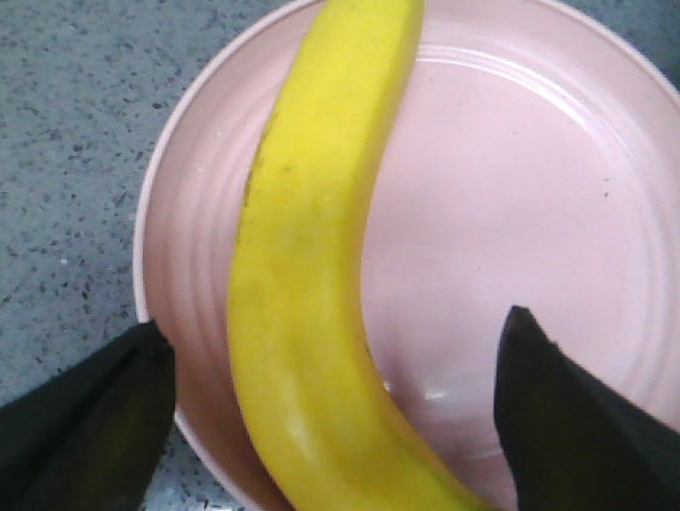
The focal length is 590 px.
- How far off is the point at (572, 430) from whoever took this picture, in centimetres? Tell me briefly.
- 9.0 cm or so.
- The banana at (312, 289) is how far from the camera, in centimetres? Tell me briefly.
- Its depth is about 15.7 cm.
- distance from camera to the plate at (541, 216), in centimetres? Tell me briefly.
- Roughly 21.1 cm.
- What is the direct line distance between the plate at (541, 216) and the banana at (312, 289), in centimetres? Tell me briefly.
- Just about 9.9 cm.
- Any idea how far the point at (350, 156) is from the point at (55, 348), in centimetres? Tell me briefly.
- They're about 11.5 cm apart.
